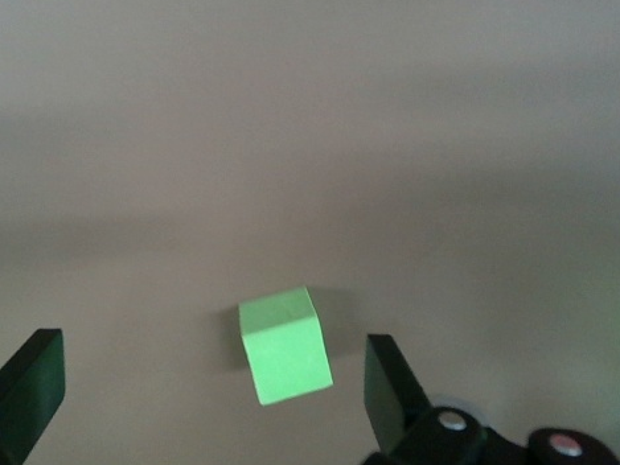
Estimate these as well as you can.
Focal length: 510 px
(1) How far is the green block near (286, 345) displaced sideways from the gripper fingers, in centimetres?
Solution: 4.0 cm to the right
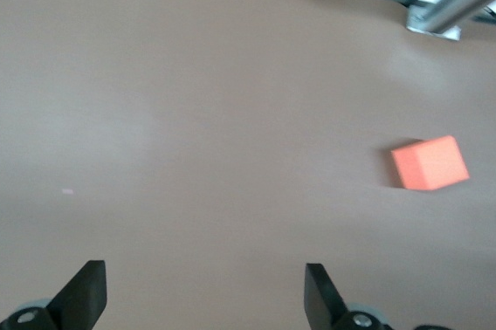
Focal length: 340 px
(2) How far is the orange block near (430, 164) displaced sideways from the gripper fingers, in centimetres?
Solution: 29.6 cm to the right
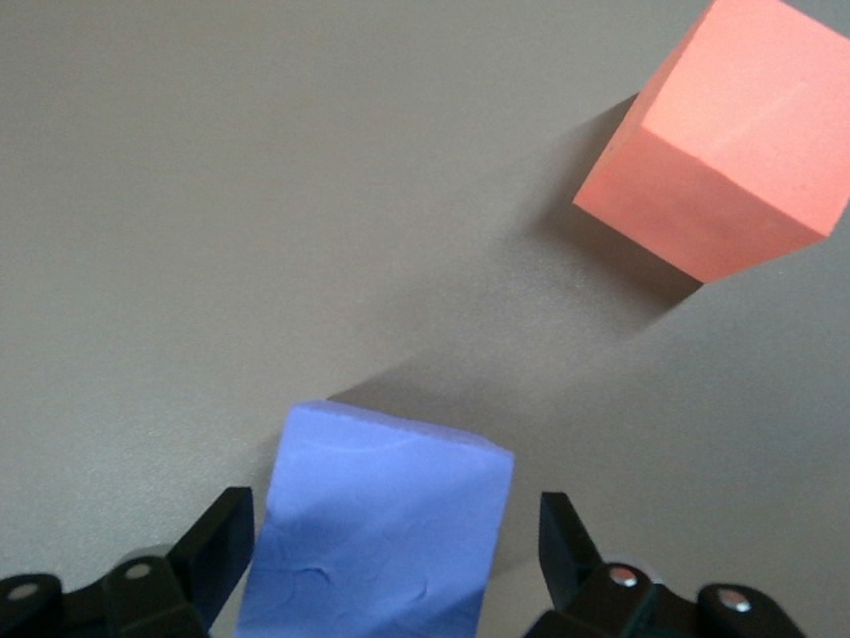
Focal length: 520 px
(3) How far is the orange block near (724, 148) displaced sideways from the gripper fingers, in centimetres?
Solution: 9.4 cm to the right
